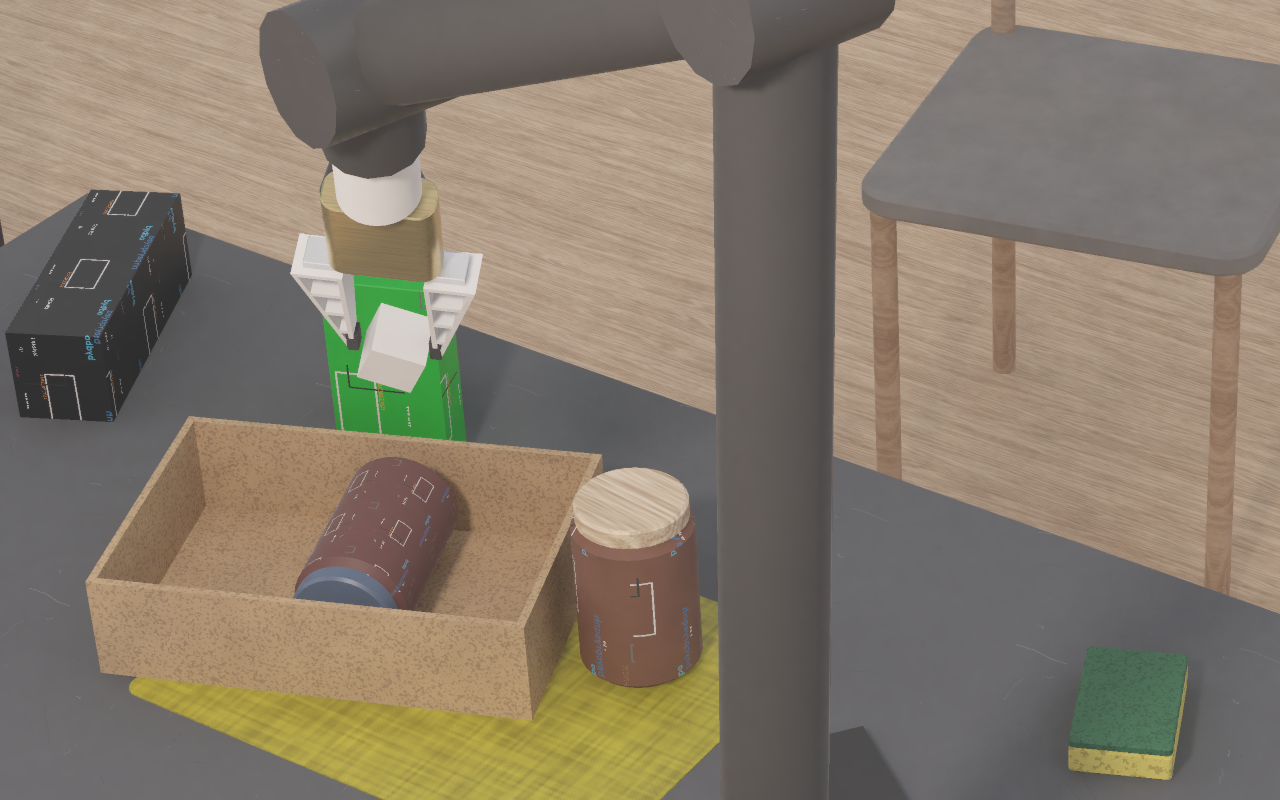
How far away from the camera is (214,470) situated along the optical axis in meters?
2.574

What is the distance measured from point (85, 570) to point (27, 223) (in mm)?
2364

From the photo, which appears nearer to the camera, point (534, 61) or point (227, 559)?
point (534, 61)

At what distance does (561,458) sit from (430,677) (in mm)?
204

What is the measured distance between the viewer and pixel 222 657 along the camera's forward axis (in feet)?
7.892

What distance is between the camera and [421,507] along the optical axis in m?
2.458

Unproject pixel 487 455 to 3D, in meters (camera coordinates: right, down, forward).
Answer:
(-0.105, 0.038, 2.507)

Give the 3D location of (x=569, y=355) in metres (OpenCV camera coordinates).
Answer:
(-0.087, -0.055, 4.490)

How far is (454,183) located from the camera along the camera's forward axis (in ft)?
15.962

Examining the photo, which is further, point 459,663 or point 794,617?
point 459,663

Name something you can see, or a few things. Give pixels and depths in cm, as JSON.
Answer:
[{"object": "jar", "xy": [382, 538], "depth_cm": 241.6}, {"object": "block", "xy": [395, 348], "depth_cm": 212.4}]

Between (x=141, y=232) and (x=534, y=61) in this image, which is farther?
(x=141, y=232)

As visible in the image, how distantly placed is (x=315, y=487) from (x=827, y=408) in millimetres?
836

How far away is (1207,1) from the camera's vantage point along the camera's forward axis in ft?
16.994

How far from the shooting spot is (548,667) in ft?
7.869

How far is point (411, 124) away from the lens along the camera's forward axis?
1.929m

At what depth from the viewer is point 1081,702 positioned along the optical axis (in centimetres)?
231.3

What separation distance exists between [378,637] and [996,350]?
2.120 metres
